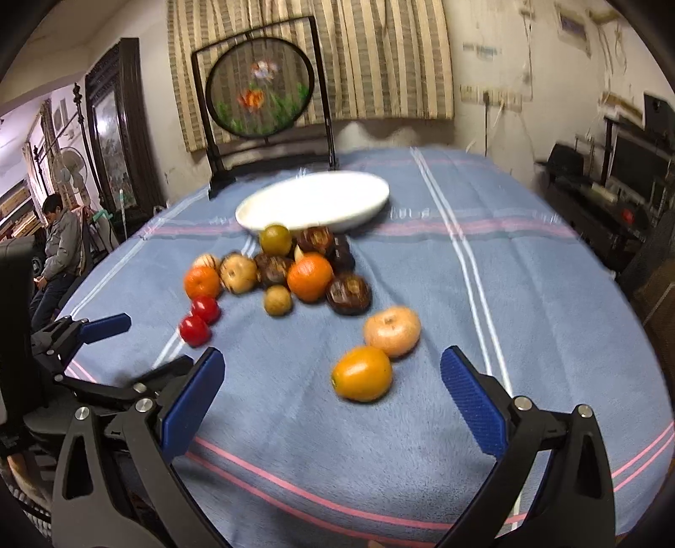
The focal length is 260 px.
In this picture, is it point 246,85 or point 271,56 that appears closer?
point 271,56

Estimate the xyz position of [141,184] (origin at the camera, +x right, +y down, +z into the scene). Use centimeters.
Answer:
(-125.9, -59.2, 127.2)

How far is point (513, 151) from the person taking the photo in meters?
0.981

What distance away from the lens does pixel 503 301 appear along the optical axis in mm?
213

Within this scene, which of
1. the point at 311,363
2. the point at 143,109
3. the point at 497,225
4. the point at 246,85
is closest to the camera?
the point at 311,363

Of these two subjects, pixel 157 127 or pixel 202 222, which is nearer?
pixel 202 222

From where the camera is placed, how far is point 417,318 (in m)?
0.187

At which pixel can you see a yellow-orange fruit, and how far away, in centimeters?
(361,374), 15.4 centimeters

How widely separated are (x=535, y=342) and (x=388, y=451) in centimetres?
15.3

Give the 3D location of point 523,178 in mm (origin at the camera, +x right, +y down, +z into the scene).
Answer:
(1006, -519, 1039)

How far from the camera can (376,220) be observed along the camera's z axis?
0.381 m

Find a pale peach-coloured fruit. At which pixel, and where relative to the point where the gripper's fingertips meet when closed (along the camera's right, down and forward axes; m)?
[392, 330], offset (0.040, 0.003, 0.052)

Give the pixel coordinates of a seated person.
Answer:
(59, 248)

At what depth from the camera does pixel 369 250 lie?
32.0 centimetres

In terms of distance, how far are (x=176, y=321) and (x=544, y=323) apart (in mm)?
384

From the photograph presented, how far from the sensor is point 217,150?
643mm

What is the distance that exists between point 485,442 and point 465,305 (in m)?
0.178

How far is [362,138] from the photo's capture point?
114.9cm

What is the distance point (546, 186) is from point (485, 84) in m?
0.641

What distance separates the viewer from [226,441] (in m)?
0.142
